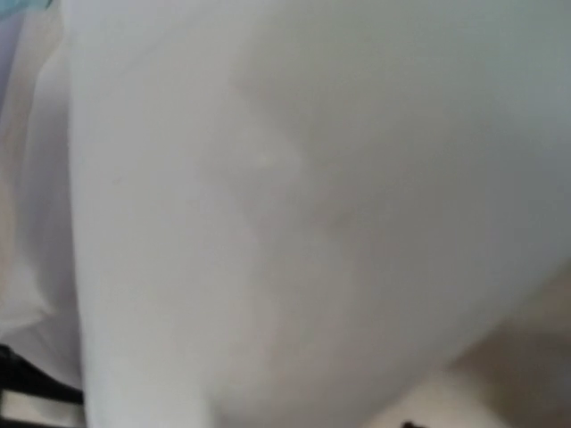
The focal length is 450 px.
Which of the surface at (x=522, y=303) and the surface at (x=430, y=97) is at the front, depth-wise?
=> surface at (x=522, y=303)
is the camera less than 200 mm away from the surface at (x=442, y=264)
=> Yes.
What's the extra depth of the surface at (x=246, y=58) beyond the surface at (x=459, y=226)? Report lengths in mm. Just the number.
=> 71
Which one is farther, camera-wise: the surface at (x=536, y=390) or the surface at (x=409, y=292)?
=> surface at (x=409, y=292)
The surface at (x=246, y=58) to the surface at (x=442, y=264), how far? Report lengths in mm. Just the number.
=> 117
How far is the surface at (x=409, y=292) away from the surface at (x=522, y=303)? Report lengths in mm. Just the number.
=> 31
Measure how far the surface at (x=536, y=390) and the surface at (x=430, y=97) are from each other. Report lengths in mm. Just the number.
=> 79
